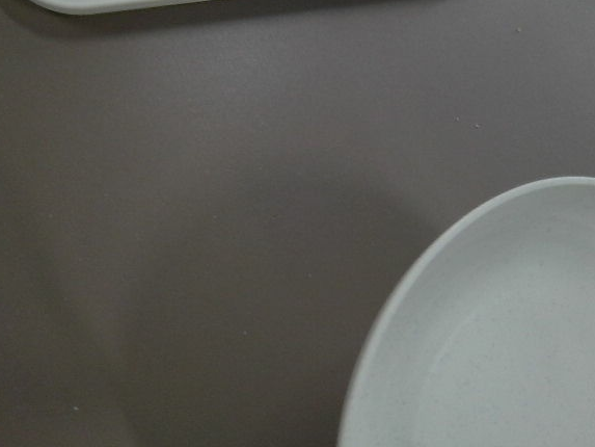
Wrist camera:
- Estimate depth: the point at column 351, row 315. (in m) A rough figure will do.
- It's 0.25 m away.
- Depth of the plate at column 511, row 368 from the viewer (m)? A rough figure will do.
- Close to 0.21 m.
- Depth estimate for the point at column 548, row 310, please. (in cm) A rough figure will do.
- Roughly 21 cm.
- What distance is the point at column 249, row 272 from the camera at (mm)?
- 243 mm.
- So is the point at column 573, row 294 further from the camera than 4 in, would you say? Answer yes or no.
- yes
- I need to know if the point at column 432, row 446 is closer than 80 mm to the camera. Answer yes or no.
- no
